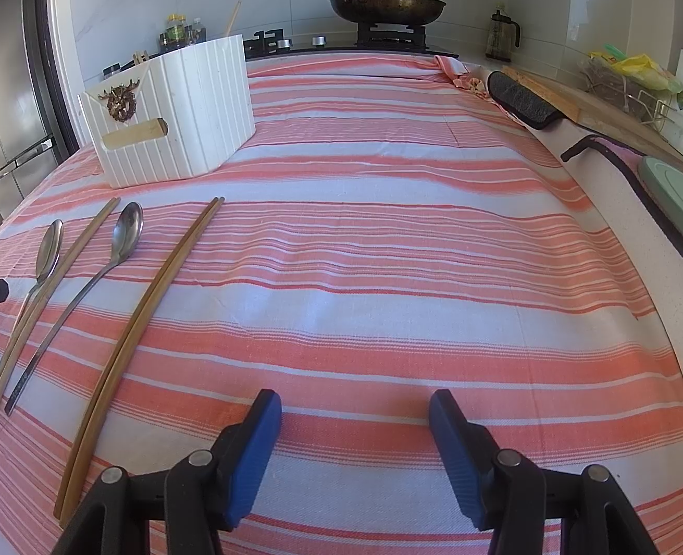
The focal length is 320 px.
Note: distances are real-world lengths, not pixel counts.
pixel column 560, row 489 → pixel column 395, row 60 length:
0.664m
pixel column 560, row 489 depth (from camera):
0.054m
nearer of pixel column 395, row 60 and pixel column 468, row 445:
pixel column 468, row 445
